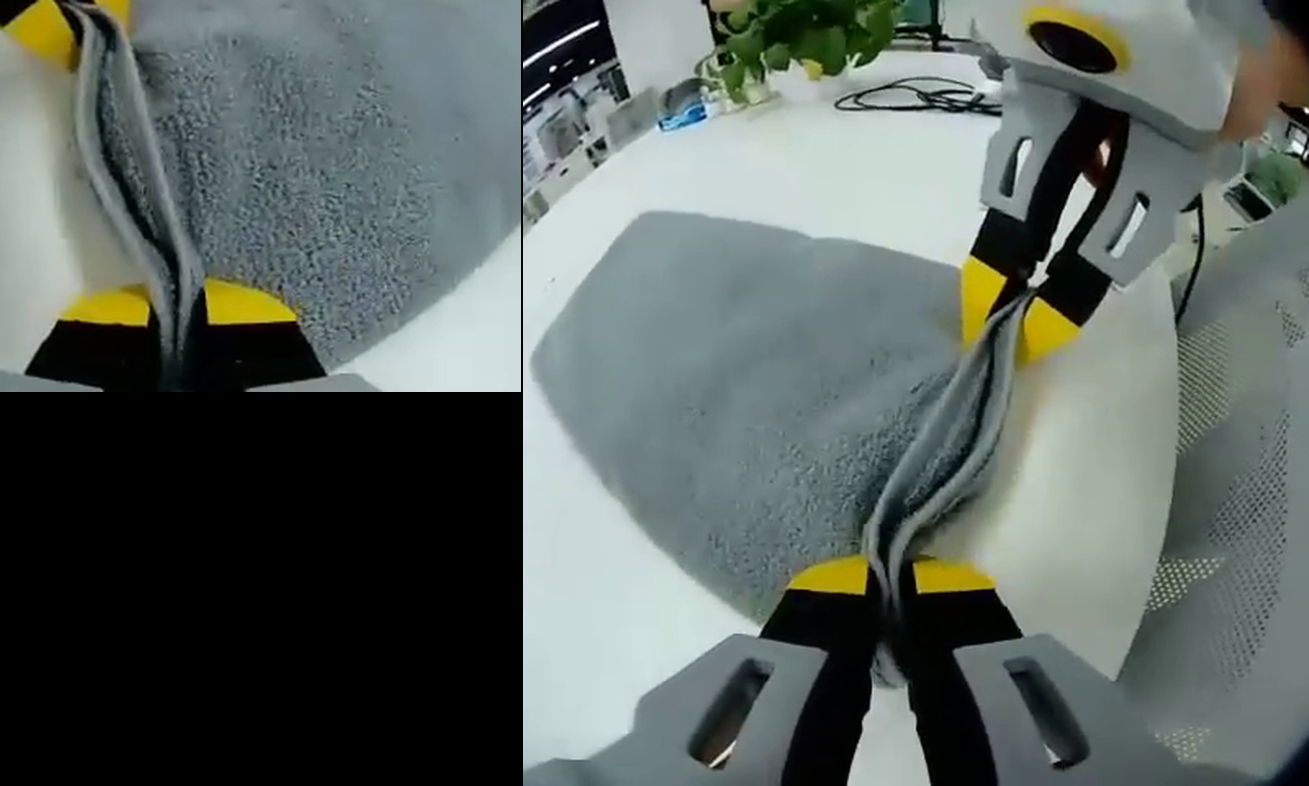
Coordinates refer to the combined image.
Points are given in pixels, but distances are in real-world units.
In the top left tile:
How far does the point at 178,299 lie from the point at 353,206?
7.3 centimetres

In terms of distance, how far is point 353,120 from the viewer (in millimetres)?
157

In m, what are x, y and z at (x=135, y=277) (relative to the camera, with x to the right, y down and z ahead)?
(-0.042, 0.030, 0.133)

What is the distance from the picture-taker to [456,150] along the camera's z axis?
0.540 feet

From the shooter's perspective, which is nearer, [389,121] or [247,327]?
[247,327]

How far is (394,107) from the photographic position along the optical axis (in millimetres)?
163

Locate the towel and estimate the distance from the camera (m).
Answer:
(351, 101), 0.159 m

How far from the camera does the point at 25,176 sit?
13.5 cm

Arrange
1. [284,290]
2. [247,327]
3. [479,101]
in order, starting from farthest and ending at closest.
[479,101] → [284,290] → [247,327]

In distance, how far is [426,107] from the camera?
0.168m

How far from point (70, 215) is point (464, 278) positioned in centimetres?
16.3

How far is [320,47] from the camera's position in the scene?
0.539 ft

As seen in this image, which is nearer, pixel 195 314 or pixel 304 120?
pixel 195 314

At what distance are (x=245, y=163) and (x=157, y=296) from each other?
0.199ft

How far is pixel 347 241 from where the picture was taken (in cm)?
14.3

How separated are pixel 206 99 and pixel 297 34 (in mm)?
53

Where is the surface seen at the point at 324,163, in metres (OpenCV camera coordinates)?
(0.024, -0.012, 0.149)

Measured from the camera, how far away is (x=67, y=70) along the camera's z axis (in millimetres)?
138
